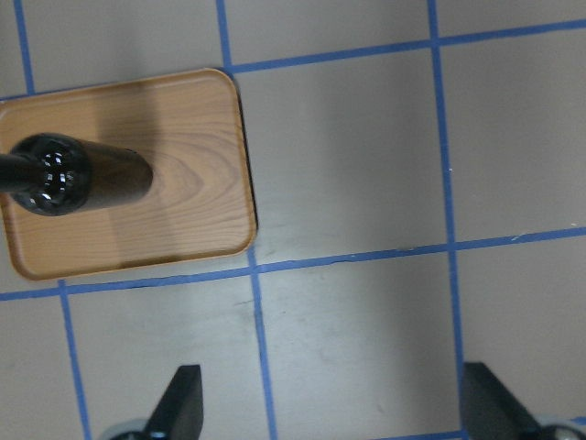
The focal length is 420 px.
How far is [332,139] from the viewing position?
50.4 centimetres

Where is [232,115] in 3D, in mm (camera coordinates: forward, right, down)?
(502, -77, -122)

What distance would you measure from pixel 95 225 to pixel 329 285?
297 mm

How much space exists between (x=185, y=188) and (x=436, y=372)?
1.260 ft

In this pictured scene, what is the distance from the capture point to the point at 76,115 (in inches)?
20.02

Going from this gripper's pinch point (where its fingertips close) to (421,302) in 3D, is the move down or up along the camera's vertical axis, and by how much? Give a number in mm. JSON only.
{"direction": "down", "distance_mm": 43}

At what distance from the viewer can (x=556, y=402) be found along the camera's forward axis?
1.726ft

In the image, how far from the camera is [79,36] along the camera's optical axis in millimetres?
502

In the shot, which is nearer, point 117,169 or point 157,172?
point 117,169

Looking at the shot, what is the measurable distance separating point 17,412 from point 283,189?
455 millimetres

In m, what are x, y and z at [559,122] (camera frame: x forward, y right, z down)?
(0.494, 0.308, -0.113)

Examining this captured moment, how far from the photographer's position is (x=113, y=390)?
1.782 feet

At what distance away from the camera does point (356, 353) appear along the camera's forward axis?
52.8 cm

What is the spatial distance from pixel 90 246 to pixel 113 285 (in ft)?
0.185

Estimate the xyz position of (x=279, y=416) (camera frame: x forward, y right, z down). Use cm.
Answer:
(53.9, -2.2, 25.1)

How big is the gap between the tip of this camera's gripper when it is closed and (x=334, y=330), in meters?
0.375

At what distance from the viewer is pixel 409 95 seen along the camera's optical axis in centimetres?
49.6

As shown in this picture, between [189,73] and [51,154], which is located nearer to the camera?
[51,154]

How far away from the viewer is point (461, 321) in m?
0.520

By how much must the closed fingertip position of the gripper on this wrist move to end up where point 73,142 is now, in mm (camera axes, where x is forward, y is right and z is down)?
(203, -204, -124)

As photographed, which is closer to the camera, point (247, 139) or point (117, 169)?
point (117, 169)

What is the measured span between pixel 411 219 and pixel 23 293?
494 millimetres

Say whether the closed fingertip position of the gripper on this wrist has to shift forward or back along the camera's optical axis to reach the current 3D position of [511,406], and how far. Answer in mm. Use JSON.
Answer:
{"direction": "back", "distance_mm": 44}

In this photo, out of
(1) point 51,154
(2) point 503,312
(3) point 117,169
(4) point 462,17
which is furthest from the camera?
(2) point 503,312

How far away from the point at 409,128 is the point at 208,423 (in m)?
0.446

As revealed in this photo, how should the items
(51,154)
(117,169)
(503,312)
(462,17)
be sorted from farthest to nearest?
(503,312) > (462,17) > (117,169) > (51,154)

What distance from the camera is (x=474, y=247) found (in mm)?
511
